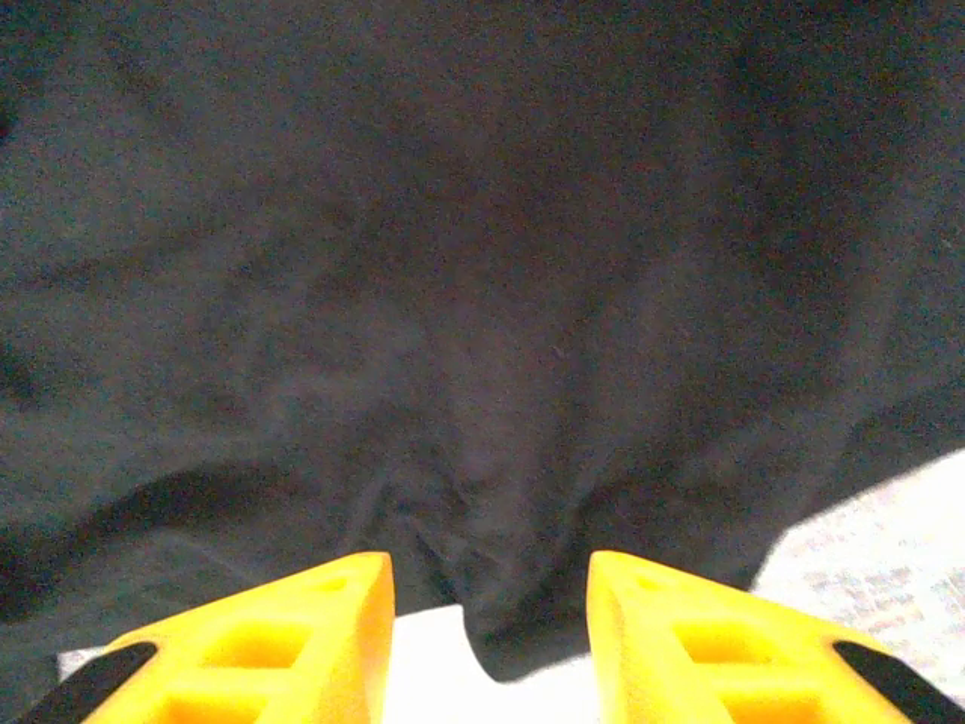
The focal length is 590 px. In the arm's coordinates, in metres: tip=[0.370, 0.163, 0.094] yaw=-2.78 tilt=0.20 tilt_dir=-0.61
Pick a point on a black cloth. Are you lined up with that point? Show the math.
Black cloth: pixel (487, 293)
Going straight down, the gripper lands at: (520, 404)
Offset right in the image ~ -0.010 m
Offset up in the image ~ 0.031 m
Image right, in the arm's axes = (cos(yaw), sin(yaw)) = (cos(-2.78), sin(-2.78)) = (-0.935, -0.354)
Image up, in the arm's axes = (-sin(yaw), cos(yaw)) = (0.354, -0.935)
Move = offset right * image right + offset up * image up = -0.010 * (-0.935, -0.354) + 0.031 * (0.354, -0.935) = (0.020, -0.025) m
Goal = tip + move = (0.370, 0.163) + (0.020, -0.025) = (0.390, 0.138) m
Distance to move = sqrt(0.020**2 + (-0.025)**2) = 0.032 m
Lined up (within 0.02 m)? 0.032 >= 0.02, so no
